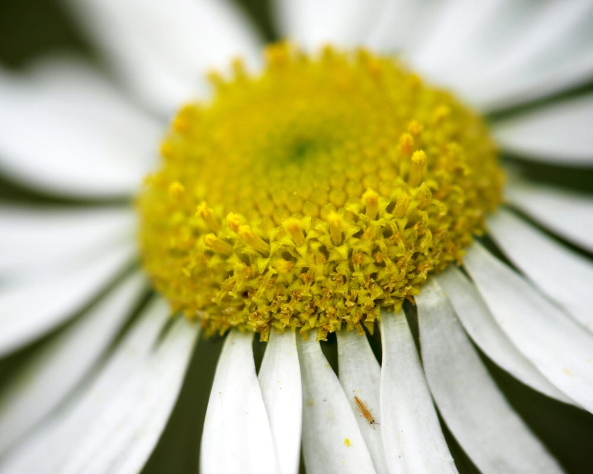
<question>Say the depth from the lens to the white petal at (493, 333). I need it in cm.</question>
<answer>3.9</answer>
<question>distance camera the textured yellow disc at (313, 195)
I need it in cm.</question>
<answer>4.1</answer>
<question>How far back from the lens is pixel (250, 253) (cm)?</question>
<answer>4.0</answer>
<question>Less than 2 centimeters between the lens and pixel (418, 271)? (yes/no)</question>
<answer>No</answer>
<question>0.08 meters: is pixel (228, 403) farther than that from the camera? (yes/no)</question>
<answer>No</answer>
